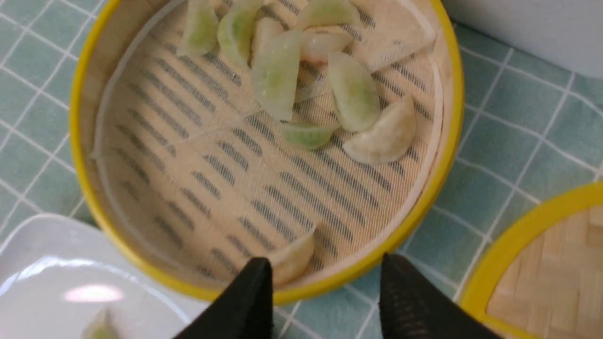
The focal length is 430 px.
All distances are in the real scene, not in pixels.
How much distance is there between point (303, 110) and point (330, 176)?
2.03 inches

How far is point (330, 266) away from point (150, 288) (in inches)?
5.39

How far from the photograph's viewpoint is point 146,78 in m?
0.330

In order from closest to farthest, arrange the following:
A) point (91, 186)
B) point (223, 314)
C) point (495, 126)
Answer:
point (223, 314)
point (91, 186)
point (495, 126)

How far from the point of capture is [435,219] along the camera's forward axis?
307 millimetres

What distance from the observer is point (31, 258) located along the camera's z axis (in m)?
0.324

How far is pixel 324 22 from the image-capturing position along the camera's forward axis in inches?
12.12

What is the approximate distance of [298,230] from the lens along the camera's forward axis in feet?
0.959

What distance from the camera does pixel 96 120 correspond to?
0.984 ft

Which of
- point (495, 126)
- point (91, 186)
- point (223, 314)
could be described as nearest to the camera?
point (223, 314)

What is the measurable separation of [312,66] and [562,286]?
221 mm

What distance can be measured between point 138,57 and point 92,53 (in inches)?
1.56

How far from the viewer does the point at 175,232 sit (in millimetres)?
301

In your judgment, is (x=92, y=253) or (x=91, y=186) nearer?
(x=91, y=186)

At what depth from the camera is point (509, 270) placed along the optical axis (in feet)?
0.923

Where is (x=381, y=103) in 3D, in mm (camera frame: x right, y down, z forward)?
(50, -52, 302)

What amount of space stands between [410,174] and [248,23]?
0.160 metres

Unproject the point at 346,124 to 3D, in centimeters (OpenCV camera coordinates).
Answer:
(2.5, -3.7, 29.6)

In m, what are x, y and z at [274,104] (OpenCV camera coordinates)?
(-0.025, -0.050, 0.297)

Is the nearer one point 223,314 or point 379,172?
point 223,314

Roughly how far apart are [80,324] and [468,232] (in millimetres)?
288

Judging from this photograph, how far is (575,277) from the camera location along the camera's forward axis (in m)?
0.271
